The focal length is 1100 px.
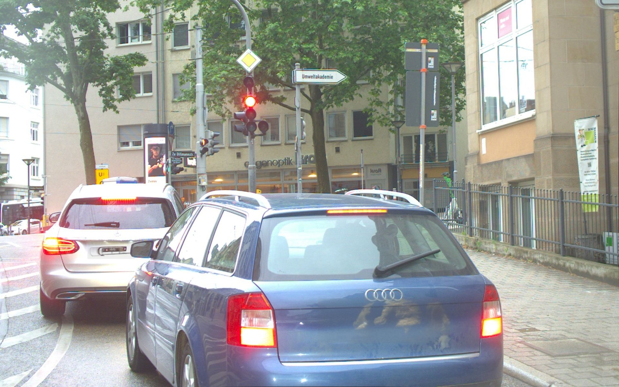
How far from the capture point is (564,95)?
59.0ft

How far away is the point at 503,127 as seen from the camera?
66.9ft

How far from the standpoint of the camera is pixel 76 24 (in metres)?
53.1

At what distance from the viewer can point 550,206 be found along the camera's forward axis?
18.3 meters

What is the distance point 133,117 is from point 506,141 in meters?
46.1

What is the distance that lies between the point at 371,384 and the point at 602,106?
1358 centimetres

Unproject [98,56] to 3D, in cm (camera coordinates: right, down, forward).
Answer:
(-988, -624, 5225)

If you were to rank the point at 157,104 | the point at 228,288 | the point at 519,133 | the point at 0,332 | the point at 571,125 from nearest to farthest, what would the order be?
the point at 228,288 → the point at 0,332 → the point at 571,125 → the point at 519,133 → the point at 157,104

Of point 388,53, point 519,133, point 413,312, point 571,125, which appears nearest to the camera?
point 413,312

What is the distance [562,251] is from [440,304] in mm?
12658

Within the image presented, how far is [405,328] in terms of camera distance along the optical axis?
5.58m

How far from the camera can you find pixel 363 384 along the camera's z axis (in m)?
5.52

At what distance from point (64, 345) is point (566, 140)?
10.3m

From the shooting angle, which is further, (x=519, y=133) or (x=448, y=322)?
(x=519, y=133)

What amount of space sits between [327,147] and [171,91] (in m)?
15.9

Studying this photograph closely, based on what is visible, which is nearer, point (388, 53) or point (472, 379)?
point (472, 379)

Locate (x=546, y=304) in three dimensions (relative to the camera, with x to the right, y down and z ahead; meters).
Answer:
(2.70, 1.29, 12.48)

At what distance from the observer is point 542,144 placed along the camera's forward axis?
61.6 ft

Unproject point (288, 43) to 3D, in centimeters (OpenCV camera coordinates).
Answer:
(-74, -577, 4394)

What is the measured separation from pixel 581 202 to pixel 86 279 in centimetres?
936

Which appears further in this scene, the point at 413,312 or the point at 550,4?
the point at 550,4

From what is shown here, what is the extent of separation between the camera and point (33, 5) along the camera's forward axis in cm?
5516

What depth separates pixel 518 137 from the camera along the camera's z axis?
19.8 metres
